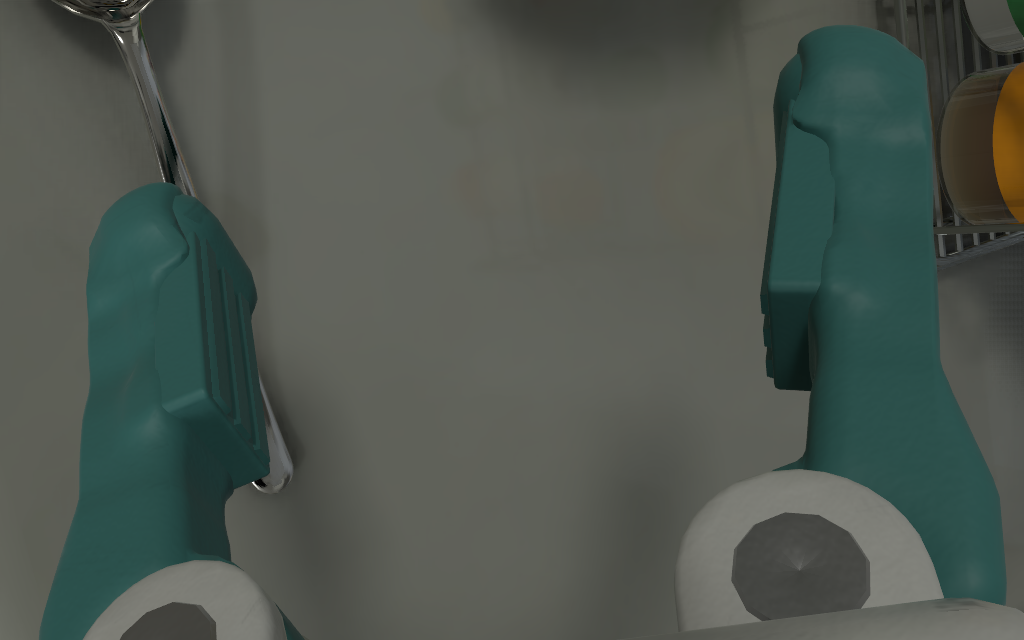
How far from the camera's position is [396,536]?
20.7cm

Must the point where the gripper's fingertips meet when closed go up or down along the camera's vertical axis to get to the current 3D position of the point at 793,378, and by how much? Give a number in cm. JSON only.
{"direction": "down", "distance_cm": 2.6}

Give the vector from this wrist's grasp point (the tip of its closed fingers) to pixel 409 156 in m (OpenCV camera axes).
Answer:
(-0.020, -0.017, 0.083)

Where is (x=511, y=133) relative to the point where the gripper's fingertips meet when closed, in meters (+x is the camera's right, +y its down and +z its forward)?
(0.003, -0.026, 0.099)

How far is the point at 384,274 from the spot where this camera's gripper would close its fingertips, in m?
0.085

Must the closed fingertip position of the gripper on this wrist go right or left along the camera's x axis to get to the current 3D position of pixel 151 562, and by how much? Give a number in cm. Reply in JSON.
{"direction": "left", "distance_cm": 3.0}

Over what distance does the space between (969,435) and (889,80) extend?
0.044 m

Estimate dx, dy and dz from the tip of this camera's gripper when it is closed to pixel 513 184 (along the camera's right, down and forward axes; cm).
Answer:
(0.3, -1.4, 10.0)

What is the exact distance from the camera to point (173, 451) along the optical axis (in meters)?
0.093

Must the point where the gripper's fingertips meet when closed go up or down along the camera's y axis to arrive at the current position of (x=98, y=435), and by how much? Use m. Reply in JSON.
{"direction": "down", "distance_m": 0.032}

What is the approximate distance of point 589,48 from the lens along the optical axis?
0.233 meters

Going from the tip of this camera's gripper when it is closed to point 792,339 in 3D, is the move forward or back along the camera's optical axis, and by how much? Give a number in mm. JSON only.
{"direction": "back", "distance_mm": 32}

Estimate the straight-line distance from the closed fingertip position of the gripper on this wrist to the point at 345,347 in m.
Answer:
0.087

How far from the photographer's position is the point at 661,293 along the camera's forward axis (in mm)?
251

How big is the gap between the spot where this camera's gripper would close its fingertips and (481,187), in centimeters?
9.6

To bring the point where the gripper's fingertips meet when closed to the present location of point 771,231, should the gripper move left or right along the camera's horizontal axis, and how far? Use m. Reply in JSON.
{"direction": "right", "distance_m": 0.029}

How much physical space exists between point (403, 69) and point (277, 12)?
0.099ft

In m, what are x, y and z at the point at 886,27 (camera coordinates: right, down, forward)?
(0.126, -0.099, 0.306)

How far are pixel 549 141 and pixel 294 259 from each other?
0.074 m

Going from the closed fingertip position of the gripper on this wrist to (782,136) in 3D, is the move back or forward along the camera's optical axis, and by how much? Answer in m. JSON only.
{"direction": "back", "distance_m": 0.020}
